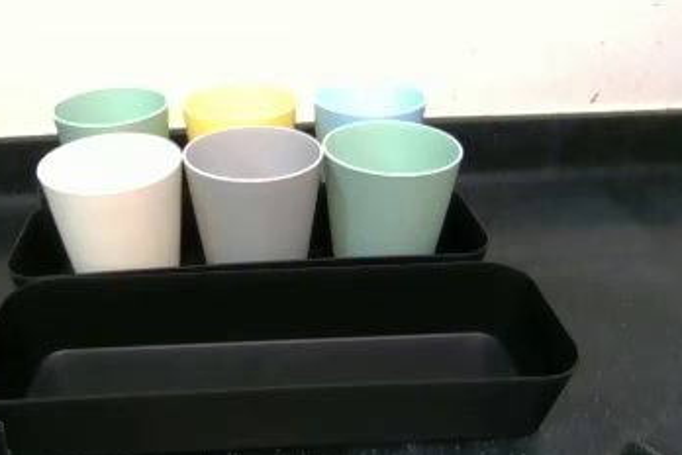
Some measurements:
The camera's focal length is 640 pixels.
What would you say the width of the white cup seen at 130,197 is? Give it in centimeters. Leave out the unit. 6.9
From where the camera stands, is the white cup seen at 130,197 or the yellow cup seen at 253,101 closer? white cup
